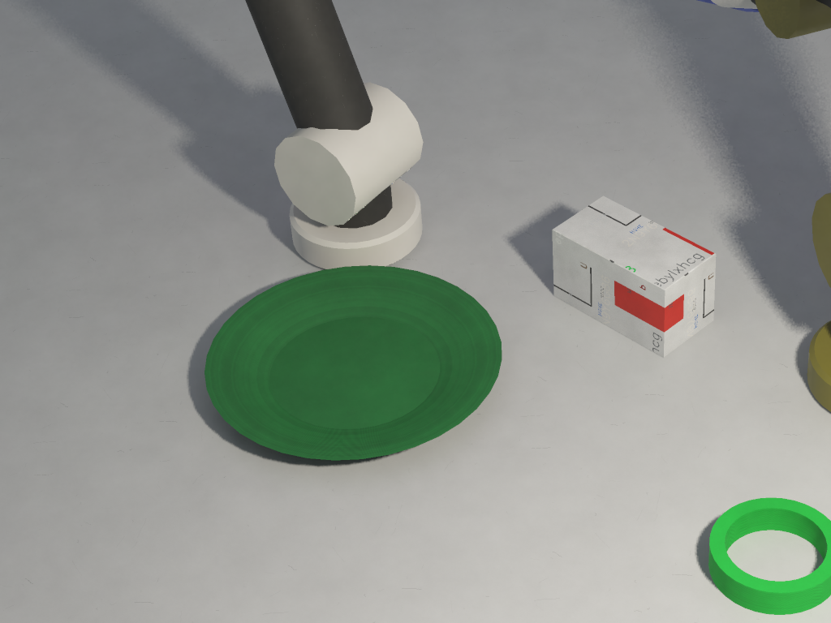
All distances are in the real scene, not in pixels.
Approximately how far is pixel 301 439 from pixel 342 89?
12.75 inches

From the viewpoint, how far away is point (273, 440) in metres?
1.612

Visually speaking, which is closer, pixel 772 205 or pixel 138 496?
pixel 138 496

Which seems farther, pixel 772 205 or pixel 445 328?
pixel 772 205

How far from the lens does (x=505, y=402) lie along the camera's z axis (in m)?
1.654

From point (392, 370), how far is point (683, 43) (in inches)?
23.36

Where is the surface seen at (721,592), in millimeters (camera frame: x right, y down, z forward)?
(230, 211, 1473)

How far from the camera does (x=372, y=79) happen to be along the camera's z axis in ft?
6.764

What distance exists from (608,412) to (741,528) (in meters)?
0.176

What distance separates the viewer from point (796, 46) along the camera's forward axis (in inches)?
80.92

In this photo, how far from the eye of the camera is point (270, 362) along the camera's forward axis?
1.709 meters

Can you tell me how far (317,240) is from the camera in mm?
1793

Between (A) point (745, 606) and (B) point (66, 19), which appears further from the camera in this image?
(B) point (66, 19)

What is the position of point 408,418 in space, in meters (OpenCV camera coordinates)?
(-0.006, 0.090, 1.637)

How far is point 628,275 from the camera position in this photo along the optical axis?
1665 millimetres

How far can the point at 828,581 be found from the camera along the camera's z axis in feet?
4.755

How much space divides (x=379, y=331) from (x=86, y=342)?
26.3 cm
